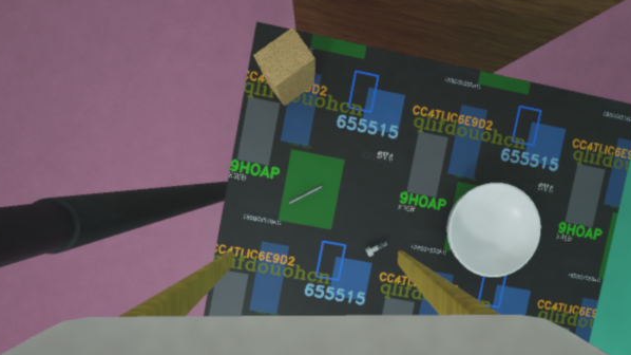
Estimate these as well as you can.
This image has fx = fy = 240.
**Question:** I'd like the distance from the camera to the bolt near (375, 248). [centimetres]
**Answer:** 40.9 cm

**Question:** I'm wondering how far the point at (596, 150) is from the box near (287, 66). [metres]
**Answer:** 0.559 m

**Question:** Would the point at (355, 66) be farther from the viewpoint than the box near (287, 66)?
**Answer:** yes

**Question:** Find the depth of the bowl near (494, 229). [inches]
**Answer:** 16.5 in

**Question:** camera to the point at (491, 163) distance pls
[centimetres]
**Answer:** 42.1 cm

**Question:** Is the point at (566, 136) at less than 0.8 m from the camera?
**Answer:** yes

